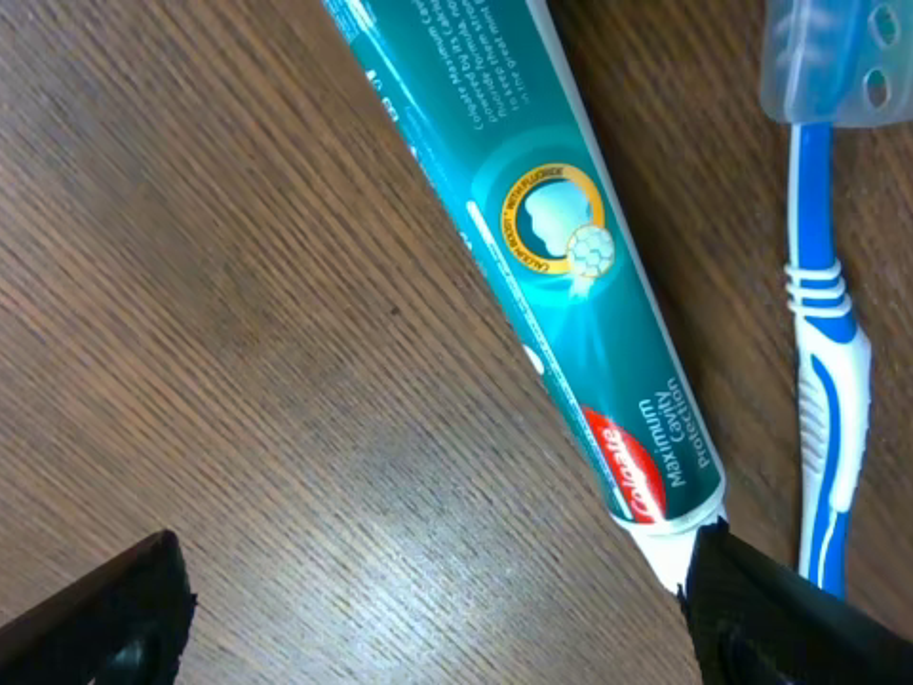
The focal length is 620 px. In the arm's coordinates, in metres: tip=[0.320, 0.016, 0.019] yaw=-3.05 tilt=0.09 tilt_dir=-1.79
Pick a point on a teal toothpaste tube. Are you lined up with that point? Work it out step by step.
Teal toothpaste tube: pixel (461, 58)
Going straight down, the gripper lands at: (434, 456)
Gap right in the picture ≈ 0.003 m
Gap up in the picture ≈ 0.071 m
Picture right, in the arm's axes = (cos(yaw), sin(yaw)) = (cos(-3.05), sin(-3.05)) = (-0.996, -0.091)
Picture up, in the arm's axes = (-sin(yaw), cos(yaw)) = (0.091, -0.996)
Move = gap right × picture right + gap up × picture up = 0.003 × (-0.996, -0.091) + 0.071 × (0.091, -0.996) = (0.003, -0.071) m
New position = tip + move = (0.320, 0.016) + (0.003, -0.071) = (0.323, -0.055) m
Length of the move = √(0.003² + (-0.071)²) = 0.071 m
Lined up (within 0.02 m)? 0.071 ≥ 0.02, so no
